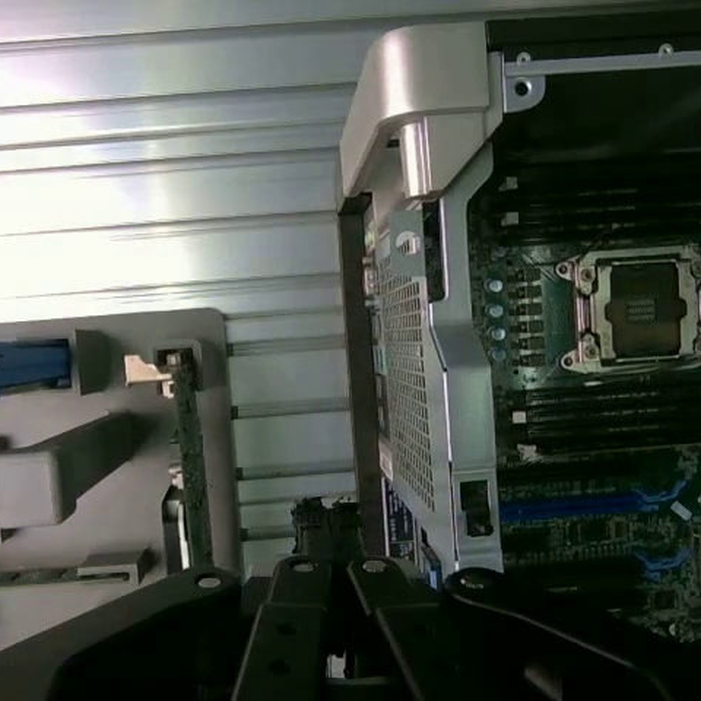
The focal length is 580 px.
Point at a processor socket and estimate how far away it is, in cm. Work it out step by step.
Pixel: (641, 298)
Opposite edges: (636, 250), (643, 365)
Apparent span = sqrt((643 - 636)^2 + (365 - 250)^2) = 115 px
True span ≈ 7.0 cm
Depth = focal length * true span / apparent span = 580 * 7.0 / 115 = 35.3 cm
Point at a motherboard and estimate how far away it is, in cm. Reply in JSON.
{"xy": [619, 269], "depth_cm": 34.6}
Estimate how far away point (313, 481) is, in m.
0.368
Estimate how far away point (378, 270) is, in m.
0.313
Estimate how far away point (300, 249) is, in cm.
36.1
